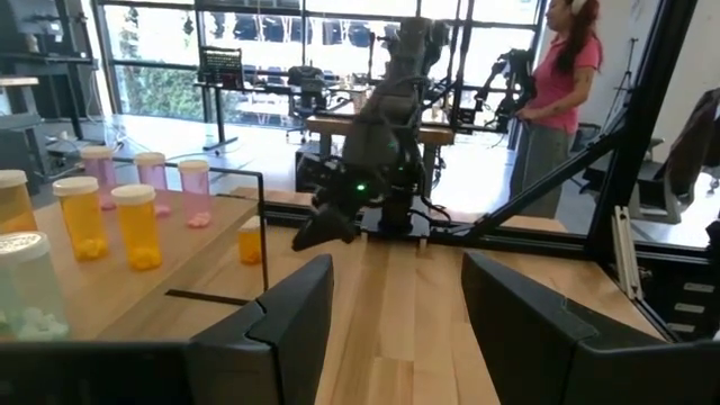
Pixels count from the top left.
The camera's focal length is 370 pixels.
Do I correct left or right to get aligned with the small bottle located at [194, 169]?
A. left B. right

A.

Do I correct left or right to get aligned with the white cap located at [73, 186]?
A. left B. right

A.

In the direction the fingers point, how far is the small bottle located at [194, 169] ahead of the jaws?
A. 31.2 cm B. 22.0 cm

B.

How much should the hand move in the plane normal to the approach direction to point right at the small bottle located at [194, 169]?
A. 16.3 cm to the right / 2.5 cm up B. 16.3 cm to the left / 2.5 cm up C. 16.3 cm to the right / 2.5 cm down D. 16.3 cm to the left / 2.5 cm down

D.

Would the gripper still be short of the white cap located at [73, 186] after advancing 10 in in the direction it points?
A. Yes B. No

B.

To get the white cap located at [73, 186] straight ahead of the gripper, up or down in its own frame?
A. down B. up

A.

